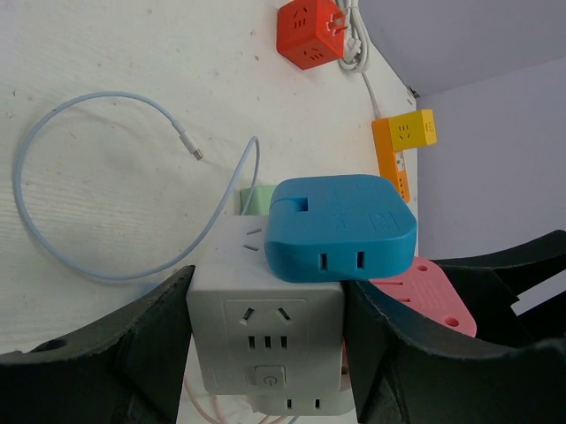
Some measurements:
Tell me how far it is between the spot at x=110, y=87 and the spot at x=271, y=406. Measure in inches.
Estimated: 9.4in.

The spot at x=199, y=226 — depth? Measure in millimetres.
The spot at x=199, y=226 sits about 304mm away.

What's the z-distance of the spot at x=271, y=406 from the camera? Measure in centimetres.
The camera is 14.5cm from the spot at x=271, y=406.

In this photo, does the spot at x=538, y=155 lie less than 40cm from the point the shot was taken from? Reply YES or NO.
NO

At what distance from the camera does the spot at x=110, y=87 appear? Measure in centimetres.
It's roughly 25.1cm from the lens.

